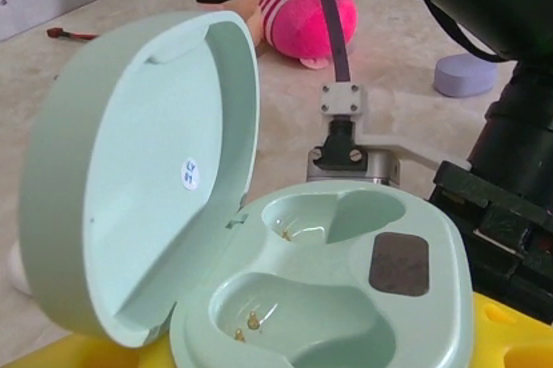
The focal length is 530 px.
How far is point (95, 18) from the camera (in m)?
0.61
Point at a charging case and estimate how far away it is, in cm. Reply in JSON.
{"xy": [312, 307], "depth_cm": 7.1}
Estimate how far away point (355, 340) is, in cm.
6.7
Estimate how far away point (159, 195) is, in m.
0.08
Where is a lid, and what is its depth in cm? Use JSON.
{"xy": [144, 138], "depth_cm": 7.7}
